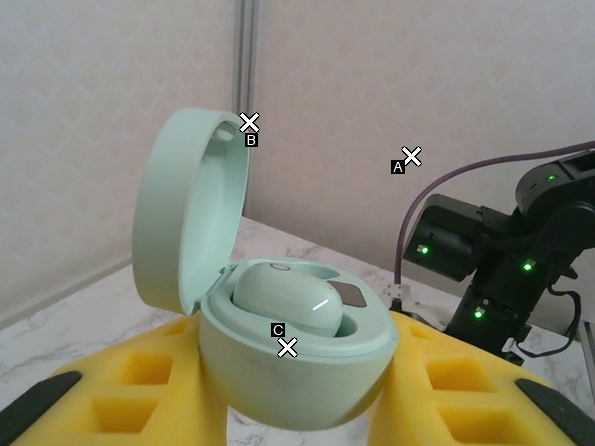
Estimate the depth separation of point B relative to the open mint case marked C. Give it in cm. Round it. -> about 77 centimeters
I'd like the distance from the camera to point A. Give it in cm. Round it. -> about 70 centimeters
